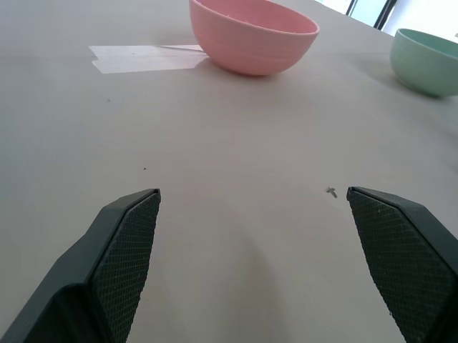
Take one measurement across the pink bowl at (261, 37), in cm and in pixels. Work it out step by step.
True size ≈ 11.8 cm
Edge pixels: (196, 37), (315, 37)
Size in the image = 315 − 196 = 119 px
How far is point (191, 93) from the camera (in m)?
0.252
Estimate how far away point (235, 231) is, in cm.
14.8
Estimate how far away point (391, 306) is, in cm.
7.6
